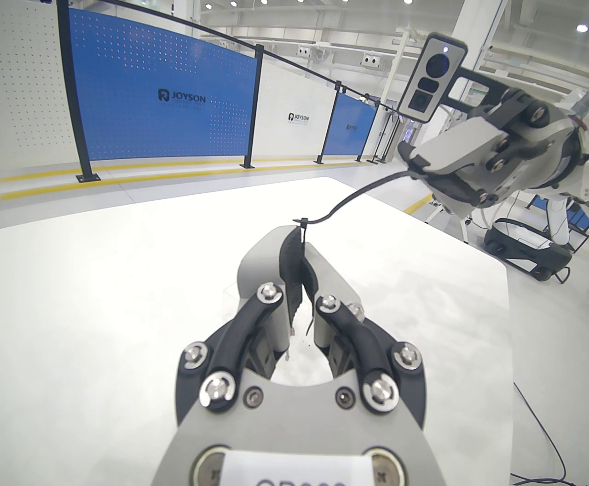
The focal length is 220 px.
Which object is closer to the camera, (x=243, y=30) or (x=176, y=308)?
(x=176, y=308)

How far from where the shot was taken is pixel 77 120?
128.4 cm

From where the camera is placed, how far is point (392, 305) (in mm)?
321

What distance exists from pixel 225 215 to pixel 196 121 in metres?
1.968

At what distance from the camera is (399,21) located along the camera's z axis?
154.92 inches

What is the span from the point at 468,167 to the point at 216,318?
254mm

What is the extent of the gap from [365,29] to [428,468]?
627.0cm

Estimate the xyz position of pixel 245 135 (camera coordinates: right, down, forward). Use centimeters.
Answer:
(-57.3, -117.0, 235.7)

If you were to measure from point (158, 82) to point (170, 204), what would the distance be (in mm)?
1788

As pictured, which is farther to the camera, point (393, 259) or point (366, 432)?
point (393, 259)

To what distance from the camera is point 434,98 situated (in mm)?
189

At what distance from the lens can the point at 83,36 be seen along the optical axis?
44.04 inches

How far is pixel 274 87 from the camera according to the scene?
2.373 metres

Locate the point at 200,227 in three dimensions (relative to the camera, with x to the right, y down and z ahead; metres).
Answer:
(-0.165, -0.027, 0.367)

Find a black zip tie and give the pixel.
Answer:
(350,198)

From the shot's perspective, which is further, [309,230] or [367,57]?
[367,57]

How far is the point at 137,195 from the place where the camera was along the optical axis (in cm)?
148.2

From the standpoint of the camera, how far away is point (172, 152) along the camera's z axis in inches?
74.69
